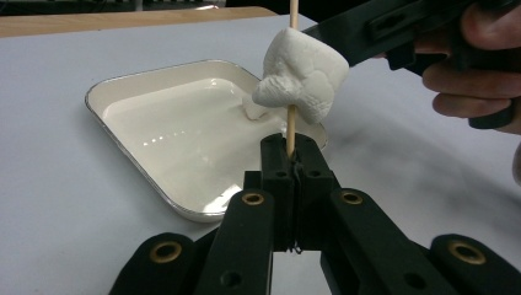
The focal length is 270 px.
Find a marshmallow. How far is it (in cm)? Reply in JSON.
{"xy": [306, 69], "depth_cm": 9.3}
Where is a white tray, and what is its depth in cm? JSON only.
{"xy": [168, 112], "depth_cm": 22.7}
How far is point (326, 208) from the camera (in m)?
0.076
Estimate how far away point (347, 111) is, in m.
0.307
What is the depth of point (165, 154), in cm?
19.3
